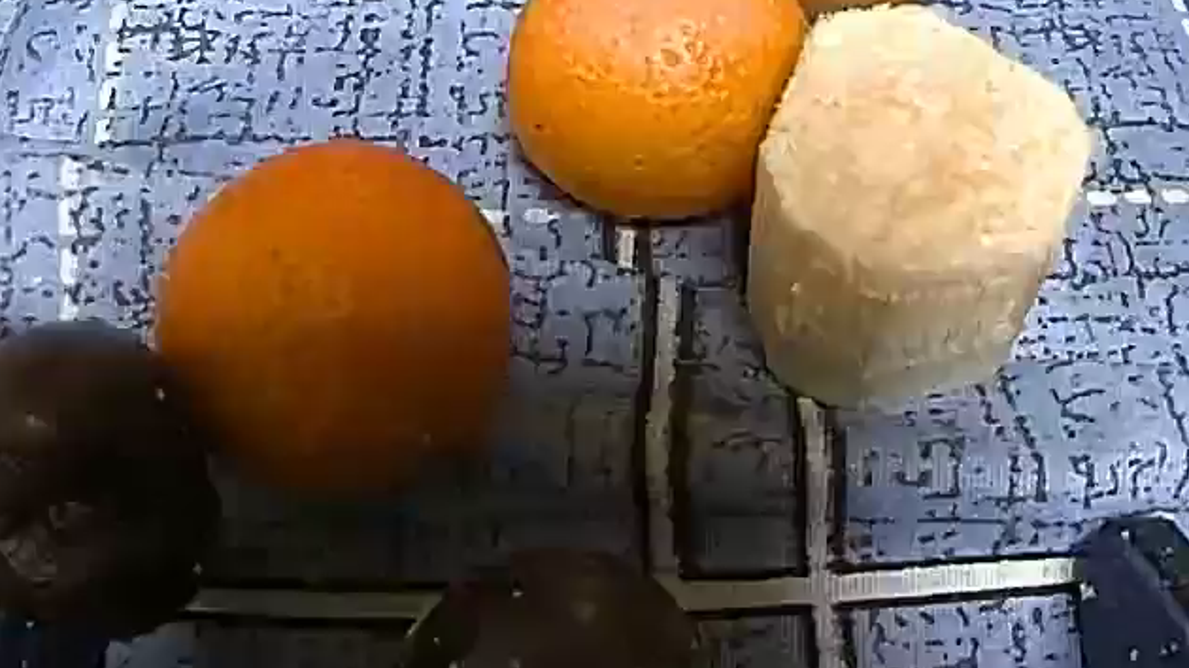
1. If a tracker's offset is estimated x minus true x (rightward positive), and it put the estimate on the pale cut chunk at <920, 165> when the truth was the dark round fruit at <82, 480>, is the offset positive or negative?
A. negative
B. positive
B. positive
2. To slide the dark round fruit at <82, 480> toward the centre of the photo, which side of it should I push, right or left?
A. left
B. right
A. left
